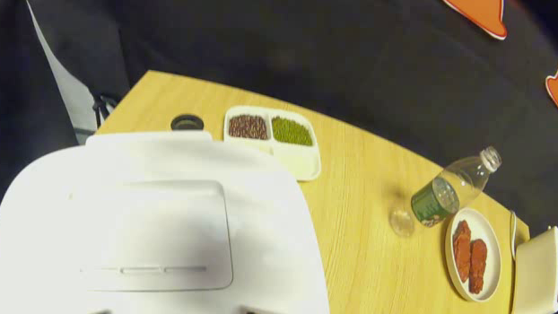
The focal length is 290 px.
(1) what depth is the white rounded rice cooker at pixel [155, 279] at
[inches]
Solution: It's 5.2 inches away.
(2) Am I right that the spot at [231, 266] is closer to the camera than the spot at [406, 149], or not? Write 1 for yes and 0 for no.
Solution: 1
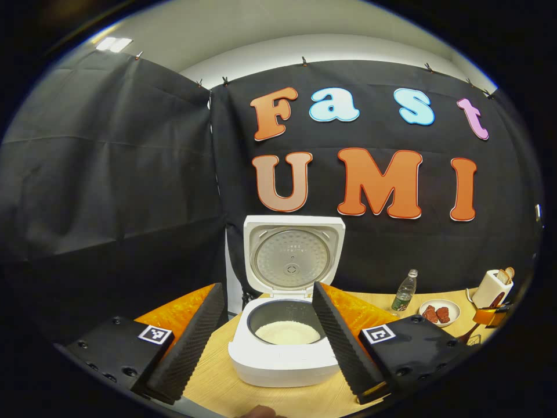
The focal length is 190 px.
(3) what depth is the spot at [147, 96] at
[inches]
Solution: It's 21.8 inches away.
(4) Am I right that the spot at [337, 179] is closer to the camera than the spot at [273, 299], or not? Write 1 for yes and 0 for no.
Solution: 0
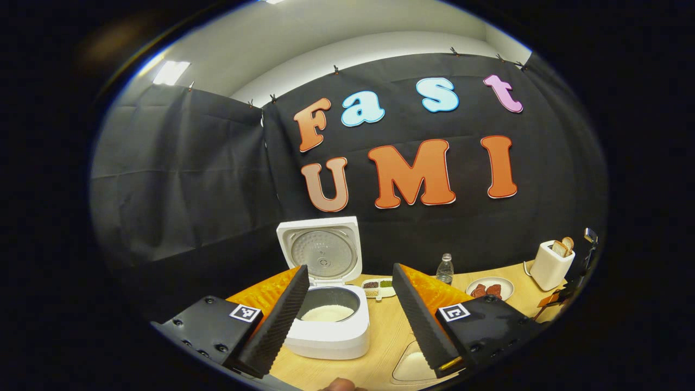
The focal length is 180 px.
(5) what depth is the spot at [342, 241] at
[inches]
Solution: It's 18.7 inches away.
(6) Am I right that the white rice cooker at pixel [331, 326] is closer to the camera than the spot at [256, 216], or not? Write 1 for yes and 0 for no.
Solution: 1
